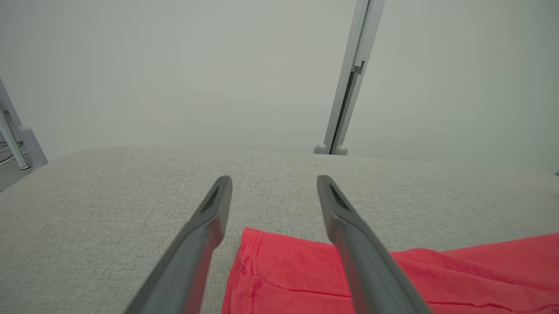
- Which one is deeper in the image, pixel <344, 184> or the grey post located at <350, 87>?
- The grey post located at <350, 87>.
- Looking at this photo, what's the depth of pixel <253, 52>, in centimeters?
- Approximately 57.5 cm.
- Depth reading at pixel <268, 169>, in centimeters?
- Approximately 32.3 cm.
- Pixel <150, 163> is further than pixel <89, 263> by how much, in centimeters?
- Approximately 14.6 cm.
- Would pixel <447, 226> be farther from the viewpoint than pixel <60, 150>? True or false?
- False.
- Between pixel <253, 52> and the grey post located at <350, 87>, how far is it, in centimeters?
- Approximately 30.4 cm.
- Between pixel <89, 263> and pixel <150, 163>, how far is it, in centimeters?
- Approximately 17.3 cm.
